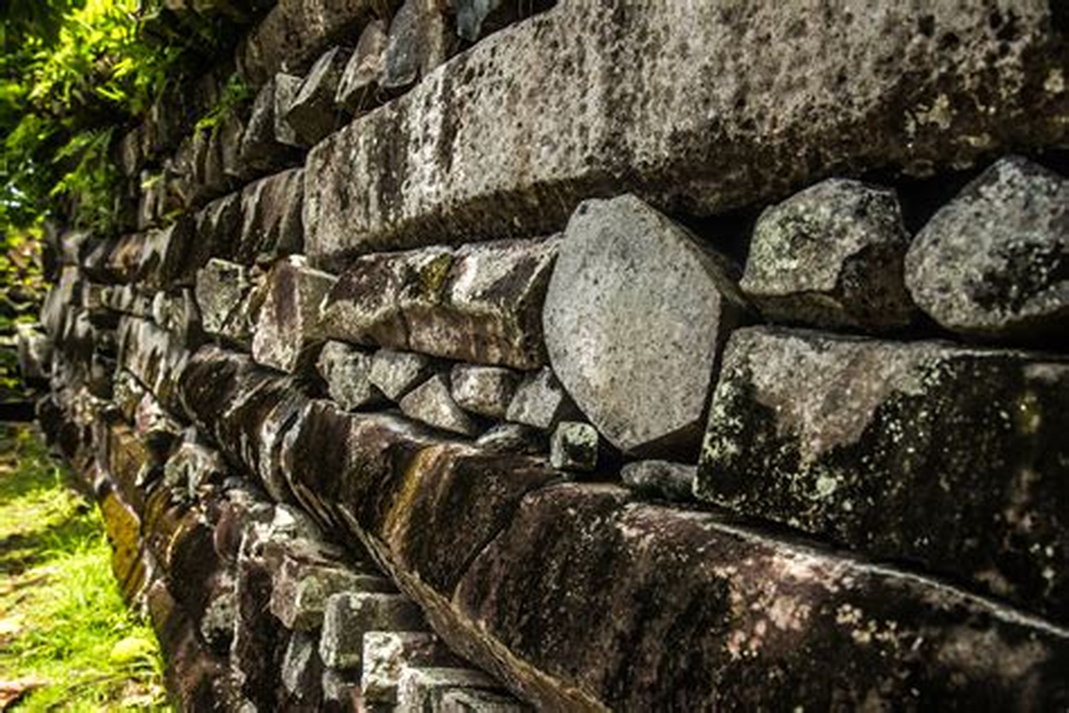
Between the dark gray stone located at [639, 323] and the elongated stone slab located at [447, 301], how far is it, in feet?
~2.1 feet
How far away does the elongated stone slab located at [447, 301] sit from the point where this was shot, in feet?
~8.8 feet
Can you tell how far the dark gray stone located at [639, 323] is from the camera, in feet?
~7.1 feet
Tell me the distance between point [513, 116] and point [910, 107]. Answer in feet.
~3.1 feet
